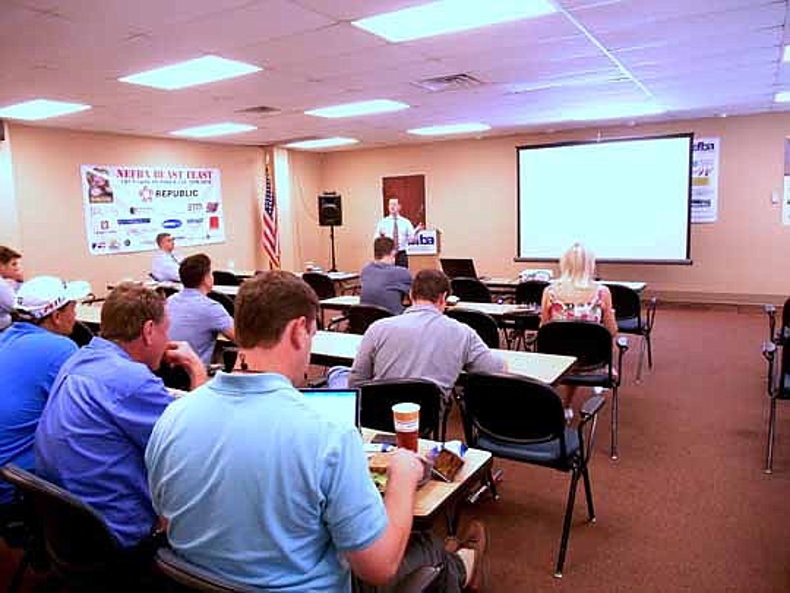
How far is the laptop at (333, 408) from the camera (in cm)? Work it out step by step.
Opposite edges: (300, 392), (358, 393)
Real size: about 17.0 cm
Apparent size = sqrt((358 - 300)^2 + (393 - 392)^2) = 58 px
Focal length: about 610 px
Depth = focal length * real size / apparent size = 610 * 17.0 / 58 = 178.8 cm
